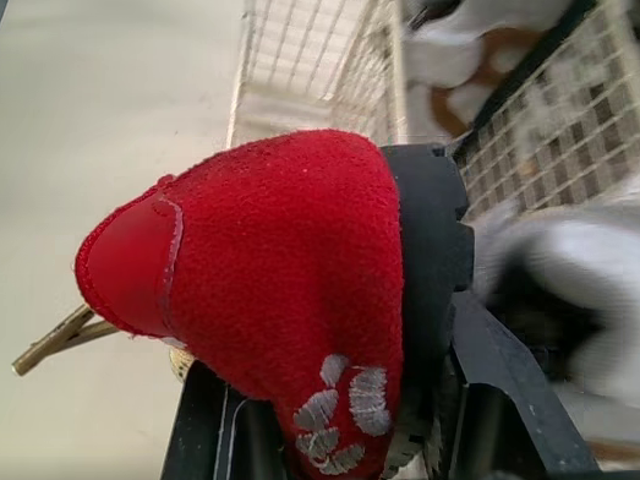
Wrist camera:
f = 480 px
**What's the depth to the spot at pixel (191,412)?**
6.5 centimeters

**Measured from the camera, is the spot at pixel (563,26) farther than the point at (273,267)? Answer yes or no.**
yes

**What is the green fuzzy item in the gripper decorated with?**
The fuzzy item is red, not green, and it has grey stitched patches.

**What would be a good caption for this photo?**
A black gripper holds a fuzzy red item near pale wire baskets.

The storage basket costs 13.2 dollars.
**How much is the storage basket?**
13.2 dollars

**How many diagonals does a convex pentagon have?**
Five

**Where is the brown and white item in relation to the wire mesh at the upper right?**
Behind the wire mesh

